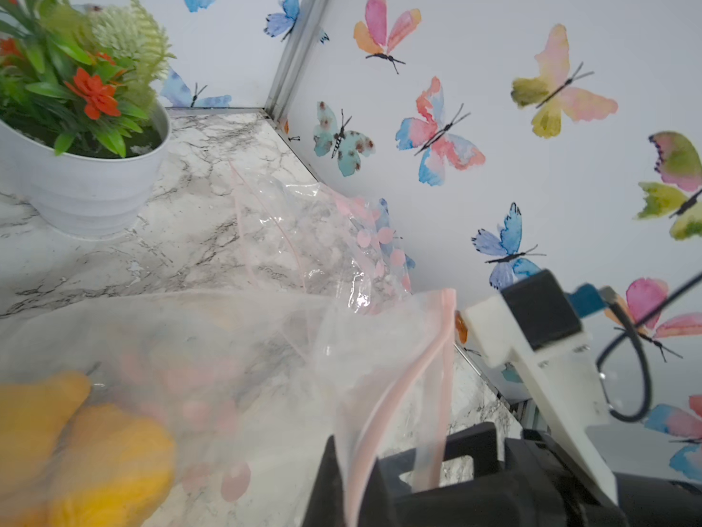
Work out how far pixel (646, 11) is from the camera's viewpoint. Roughly is fine.
=> Roughly 364 mm.
If I'm looking through this camera, how far away is pixel (592, 208)? Roughly is fine.
=> Looks like 445 mm.
Report the point-to-point distance between pixel (486, 121) and pixel (592, 208). Roughly is fine.
=> Straight line: 181 mm.
